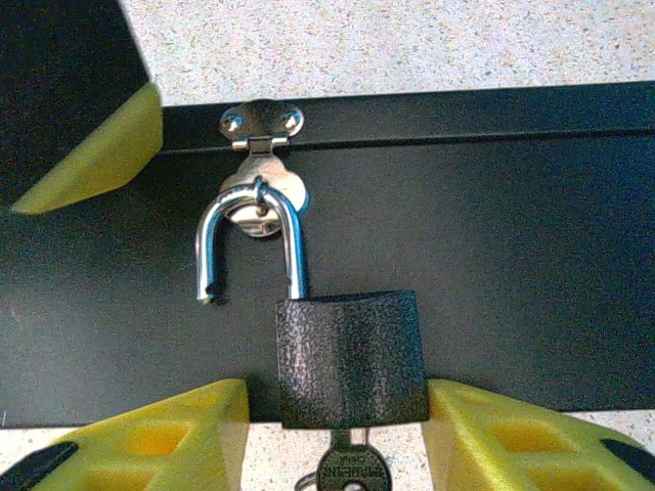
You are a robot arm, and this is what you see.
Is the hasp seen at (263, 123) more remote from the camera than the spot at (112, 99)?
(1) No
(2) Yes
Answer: (2)
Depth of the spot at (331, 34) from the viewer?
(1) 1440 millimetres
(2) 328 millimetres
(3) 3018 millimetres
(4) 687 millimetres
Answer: (2)
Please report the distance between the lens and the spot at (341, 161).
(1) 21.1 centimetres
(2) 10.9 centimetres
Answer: (2)
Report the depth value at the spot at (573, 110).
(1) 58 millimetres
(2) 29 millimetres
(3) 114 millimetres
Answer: (3)
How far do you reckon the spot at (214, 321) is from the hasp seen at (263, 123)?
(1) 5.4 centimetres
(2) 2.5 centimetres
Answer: (1)
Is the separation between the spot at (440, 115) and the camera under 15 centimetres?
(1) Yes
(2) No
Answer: (1)
